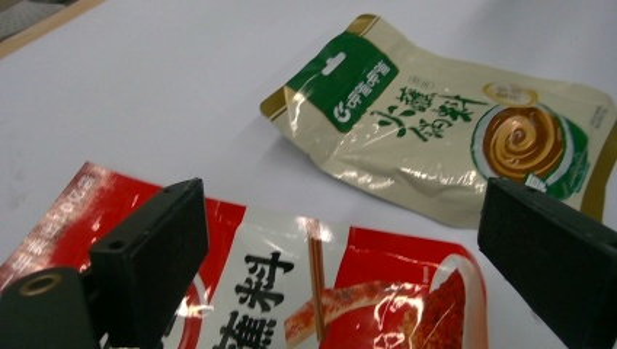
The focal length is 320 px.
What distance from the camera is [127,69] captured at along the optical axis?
0.27 meters

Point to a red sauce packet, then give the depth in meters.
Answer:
(306,291), 0.136 meters

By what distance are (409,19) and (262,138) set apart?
158 millimetres

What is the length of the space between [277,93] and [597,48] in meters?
0.22

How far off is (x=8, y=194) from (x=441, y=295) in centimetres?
26.8

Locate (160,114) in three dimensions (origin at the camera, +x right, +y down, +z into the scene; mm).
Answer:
(-108, -44, 230)

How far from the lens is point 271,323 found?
0.13 meters

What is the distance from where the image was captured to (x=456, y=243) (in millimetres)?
142

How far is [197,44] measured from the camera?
274 mm

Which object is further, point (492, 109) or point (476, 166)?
point (492, 109)

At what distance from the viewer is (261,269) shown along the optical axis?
149 mm

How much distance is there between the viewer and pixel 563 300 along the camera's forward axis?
0.214 ft

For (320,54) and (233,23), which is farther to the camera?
(233,23)

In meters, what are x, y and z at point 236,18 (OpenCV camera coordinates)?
(-0.066, -0.144, 0.288)

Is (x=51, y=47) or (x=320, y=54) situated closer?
(x=320, y=54)

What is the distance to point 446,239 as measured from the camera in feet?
0.51

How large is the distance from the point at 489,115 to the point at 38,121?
0.32m

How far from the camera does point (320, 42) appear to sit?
0.25 m
